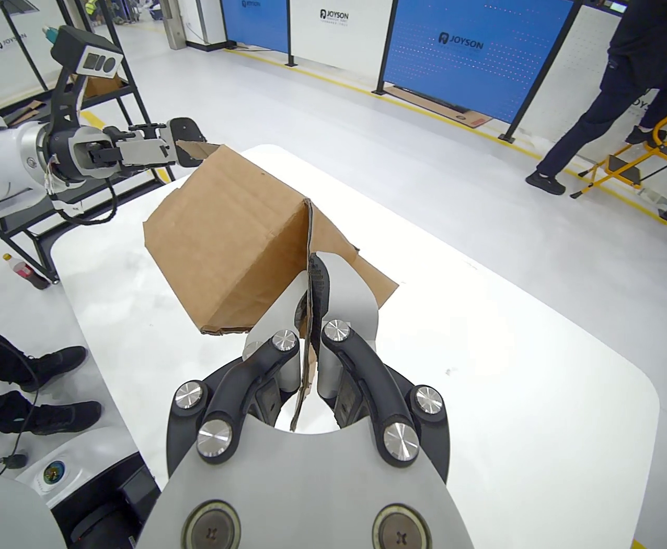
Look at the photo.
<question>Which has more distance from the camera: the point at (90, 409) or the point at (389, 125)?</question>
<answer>point at (389, 125)</answer>
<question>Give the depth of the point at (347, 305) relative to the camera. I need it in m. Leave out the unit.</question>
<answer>0.096</answer>
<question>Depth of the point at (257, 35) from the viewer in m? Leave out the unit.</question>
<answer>3.096</answer>
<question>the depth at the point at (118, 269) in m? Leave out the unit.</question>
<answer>0.424</answer>
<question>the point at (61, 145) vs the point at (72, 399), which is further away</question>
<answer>point at (72, 399)</answer>
